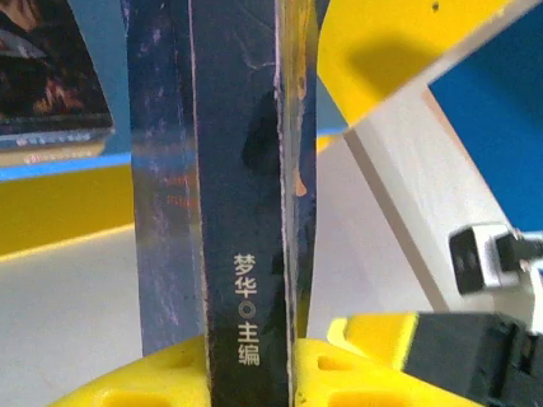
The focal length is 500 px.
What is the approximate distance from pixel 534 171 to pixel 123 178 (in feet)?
1.723

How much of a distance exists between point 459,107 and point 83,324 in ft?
1.917

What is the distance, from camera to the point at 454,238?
33.1cm

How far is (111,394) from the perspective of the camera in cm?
7.1

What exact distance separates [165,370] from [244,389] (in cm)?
1.4

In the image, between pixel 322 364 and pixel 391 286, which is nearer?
pixel 322 364

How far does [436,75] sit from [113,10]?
0.534m

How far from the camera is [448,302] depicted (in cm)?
75.7

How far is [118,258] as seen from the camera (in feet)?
1.371

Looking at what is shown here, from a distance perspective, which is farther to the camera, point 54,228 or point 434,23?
point 434,23

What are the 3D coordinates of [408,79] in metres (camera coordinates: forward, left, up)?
(0.443, -0.121, 0.110)

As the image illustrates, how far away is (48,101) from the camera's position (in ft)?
0.778

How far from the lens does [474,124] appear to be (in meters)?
0.709

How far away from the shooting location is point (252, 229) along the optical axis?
7.0 cm

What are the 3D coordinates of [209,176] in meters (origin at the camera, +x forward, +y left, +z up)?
(0.070, 0.009, 0.004)

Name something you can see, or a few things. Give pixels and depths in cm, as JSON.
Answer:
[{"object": "dark blue book", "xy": [225, 127], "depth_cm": 7.0}]

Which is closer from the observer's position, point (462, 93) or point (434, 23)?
point (434, 23)

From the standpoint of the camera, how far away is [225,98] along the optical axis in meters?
0.069
